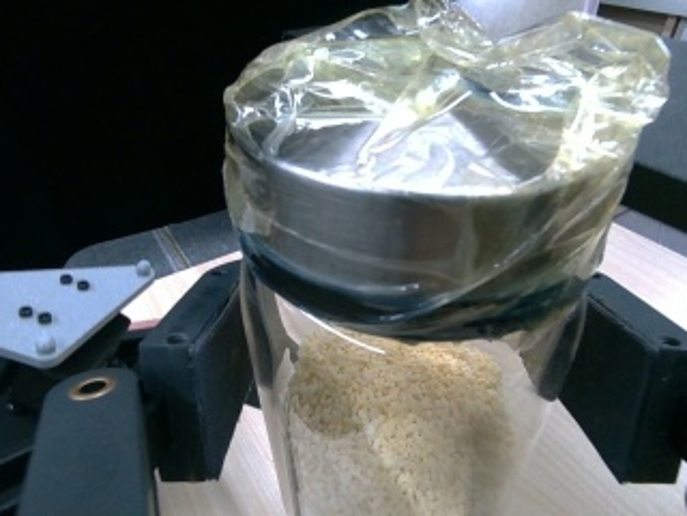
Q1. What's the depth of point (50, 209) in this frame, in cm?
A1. 115.5 centimetres.

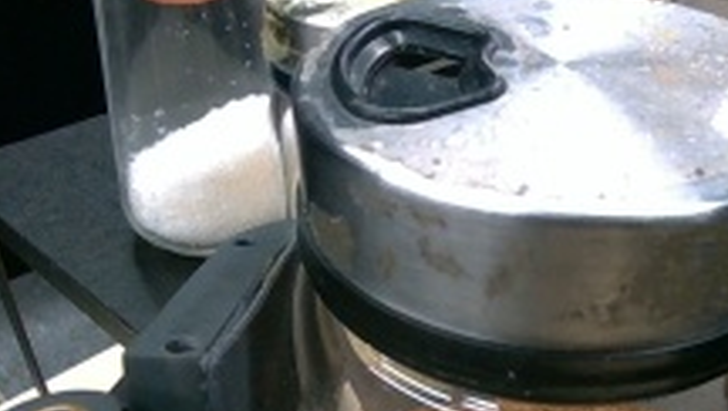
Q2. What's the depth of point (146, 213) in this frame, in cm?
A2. 26.3 centimetres.

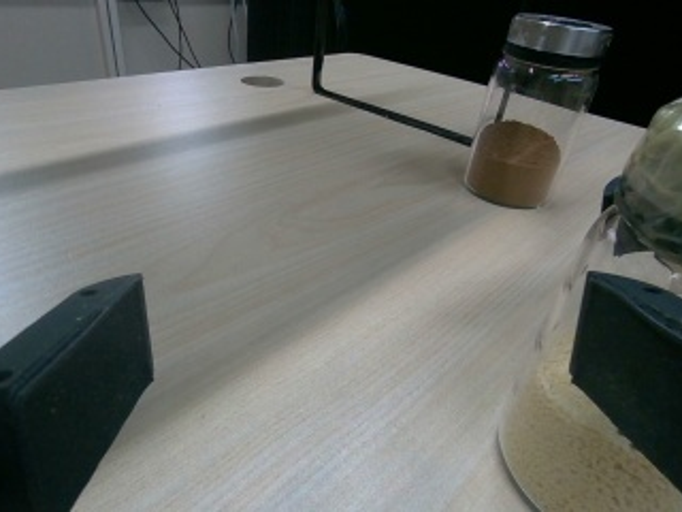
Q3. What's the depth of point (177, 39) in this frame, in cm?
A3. 162.7 centimetres.

